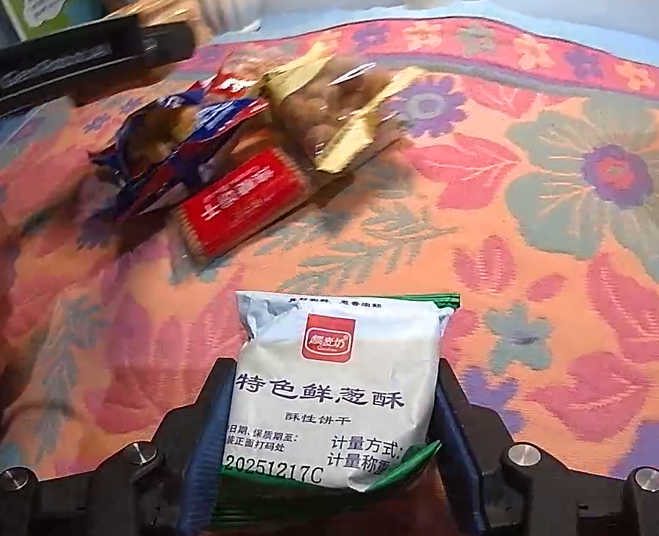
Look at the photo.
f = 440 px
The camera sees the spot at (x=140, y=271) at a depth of 20 centimeters.
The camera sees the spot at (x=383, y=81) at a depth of 19 centimeters.
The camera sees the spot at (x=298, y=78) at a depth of 20 centimeters.
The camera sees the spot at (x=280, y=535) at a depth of 12 centimeters.
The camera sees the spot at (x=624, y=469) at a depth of 11 centimeters.
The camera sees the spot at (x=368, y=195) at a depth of 21 centimeters.
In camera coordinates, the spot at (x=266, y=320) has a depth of 11 centimeters.
